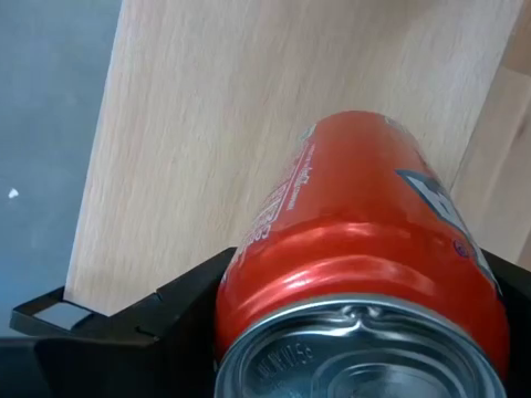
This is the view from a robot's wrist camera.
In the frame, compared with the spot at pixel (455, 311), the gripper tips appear higher.
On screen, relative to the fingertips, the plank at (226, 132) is higher.
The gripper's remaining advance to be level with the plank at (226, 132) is 9.6 centimetres.
